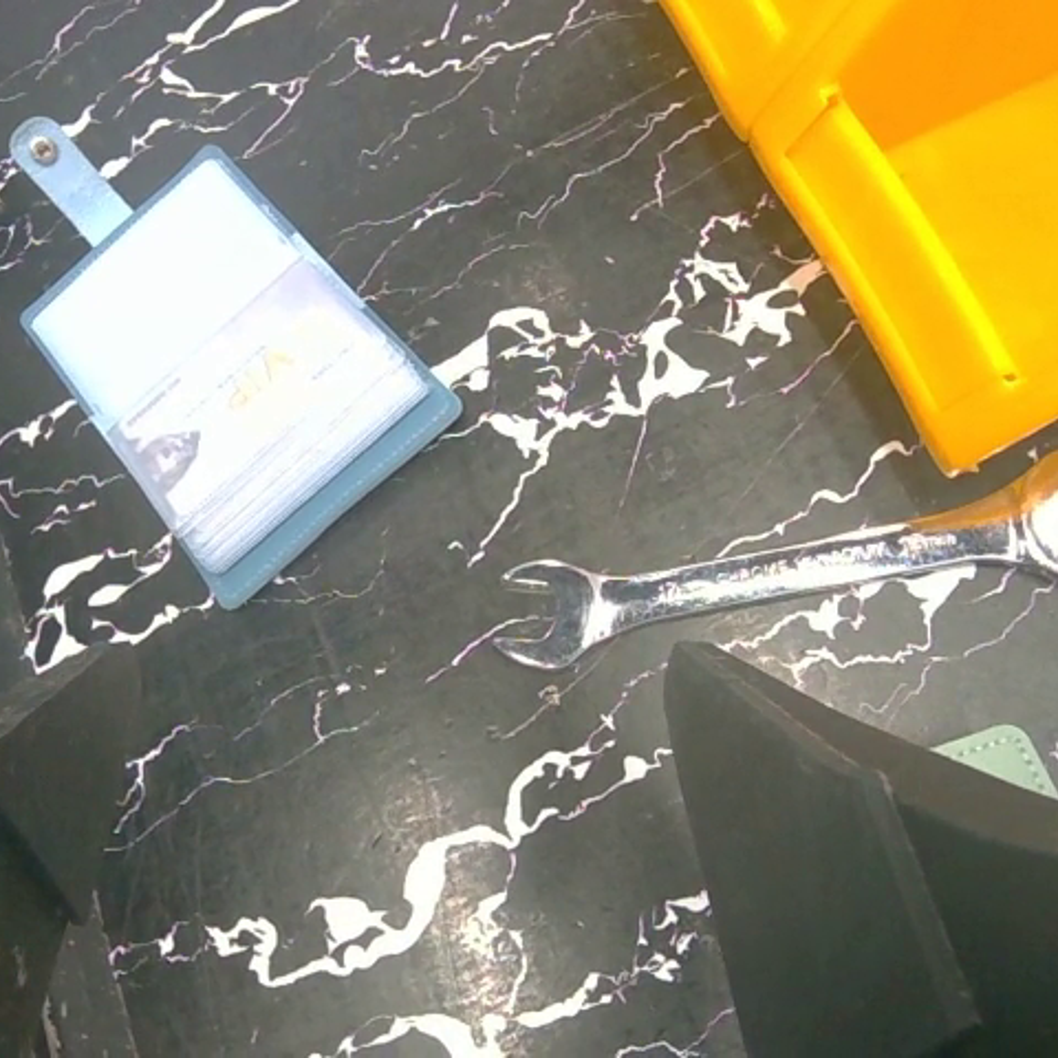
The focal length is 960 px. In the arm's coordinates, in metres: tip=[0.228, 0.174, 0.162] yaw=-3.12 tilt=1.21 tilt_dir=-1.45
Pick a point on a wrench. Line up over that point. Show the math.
Wrench: pixel (1017, 527)
Spot straight below the gripper: (509, 750)
Error right in the image ≈ 0.145 m
Error up in the image ≈ 0.054 m
Image right, in the arm's axes = (cos(yaw), sin(yaw)) = (cos(-3.12), sin(-3.12)) = (-1.000, -0.022)
Image up, in the arm's axes = (-sin(yaw), cos(yaw)) = (0.022, -1.000)
Move = error right * image right + error up * image up = 0.145 * (-1.000, -0.022) + 0.054 * (0.022, -1.000) = (-0.144, -0.057) m
Target = tip + move = (0.228, 0.174) + (-0.144, -0.057) = (0.084, 0.117) m
Distance to move = sqrt((-0.144)^2 + (-0.057)^2) = 0.155 m
Lined up before moving (within 0.02 m)? 0.155 >= 0.02, so no
